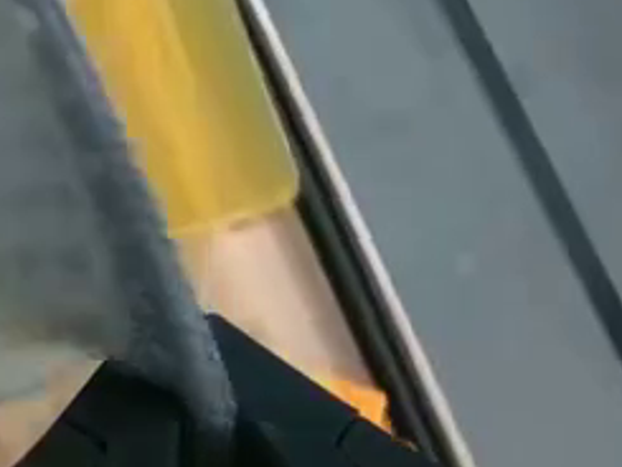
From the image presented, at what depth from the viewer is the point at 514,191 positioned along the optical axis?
1844 mm

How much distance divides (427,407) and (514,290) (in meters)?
1.29

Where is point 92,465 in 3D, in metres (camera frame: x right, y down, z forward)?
(-0.017, 0.018, 0.064)

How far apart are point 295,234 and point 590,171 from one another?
5.223 ft

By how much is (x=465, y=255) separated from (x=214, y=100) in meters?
1.29

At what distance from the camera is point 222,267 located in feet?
1.60

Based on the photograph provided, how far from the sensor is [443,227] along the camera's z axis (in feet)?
5.62

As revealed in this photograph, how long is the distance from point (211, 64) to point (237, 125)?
0.04 m

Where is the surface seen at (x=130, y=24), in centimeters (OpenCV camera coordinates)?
(-11.1, -12.9, 49.7)

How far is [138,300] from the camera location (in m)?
0.09

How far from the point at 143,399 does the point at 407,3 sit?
1839mm

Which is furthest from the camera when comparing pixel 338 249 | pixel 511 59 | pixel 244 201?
pixel 511 59

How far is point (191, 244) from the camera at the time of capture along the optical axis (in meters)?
0.48

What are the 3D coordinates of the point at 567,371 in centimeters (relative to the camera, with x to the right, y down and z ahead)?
(48.6, 27.0, 178.4)

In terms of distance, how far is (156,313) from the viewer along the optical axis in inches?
3.50

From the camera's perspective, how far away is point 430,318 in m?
1.63

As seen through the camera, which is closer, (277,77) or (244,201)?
(244,201)

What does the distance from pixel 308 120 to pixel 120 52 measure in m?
0.12

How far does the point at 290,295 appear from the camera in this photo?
19.96 inches

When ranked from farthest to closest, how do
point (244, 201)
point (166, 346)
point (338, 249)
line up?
point (338, 249) > point (244, 201) > point (166, 346)

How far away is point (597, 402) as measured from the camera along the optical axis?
5.934ft

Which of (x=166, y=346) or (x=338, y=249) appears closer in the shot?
(x=166, y=346)
